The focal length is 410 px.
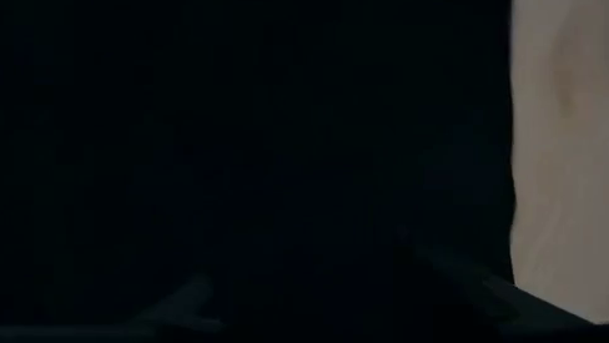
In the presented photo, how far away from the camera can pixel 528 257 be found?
0.22m

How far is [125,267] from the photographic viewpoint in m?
0.20

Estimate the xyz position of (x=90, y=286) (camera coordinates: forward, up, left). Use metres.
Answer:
(0.194, -0.056, 0.105)

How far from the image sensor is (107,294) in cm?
19.6

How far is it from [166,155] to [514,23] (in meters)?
0.20

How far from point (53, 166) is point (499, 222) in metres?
0.23

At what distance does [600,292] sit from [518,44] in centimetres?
14.7

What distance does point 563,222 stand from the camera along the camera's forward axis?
0.23 metres

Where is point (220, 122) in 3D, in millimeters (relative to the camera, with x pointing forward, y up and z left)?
(206, 25, 43)

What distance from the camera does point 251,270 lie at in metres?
0.08

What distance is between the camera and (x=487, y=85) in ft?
0.73

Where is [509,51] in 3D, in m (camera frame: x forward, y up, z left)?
(0.223, 0.066, -0.113)

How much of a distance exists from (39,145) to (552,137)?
0.27 metres

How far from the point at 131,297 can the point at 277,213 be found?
0.08 metres

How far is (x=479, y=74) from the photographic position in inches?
8.77

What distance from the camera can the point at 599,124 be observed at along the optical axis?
0.23 meters

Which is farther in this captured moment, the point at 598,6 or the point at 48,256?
the point at 598,6

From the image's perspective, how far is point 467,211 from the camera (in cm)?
22.3

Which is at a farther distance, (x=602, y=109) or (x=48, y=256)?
(x=602, y=109)

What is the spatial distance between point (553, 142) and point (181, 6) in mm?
213
